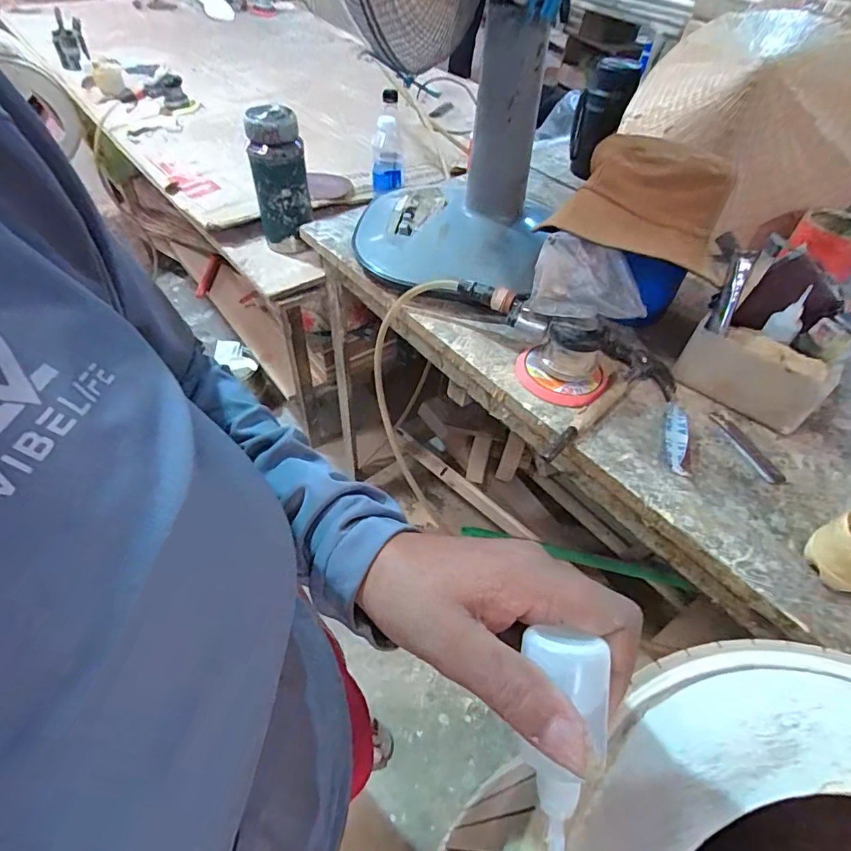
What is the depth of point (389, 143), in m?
0.875
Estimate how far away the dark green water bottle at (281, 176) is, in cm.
86.1
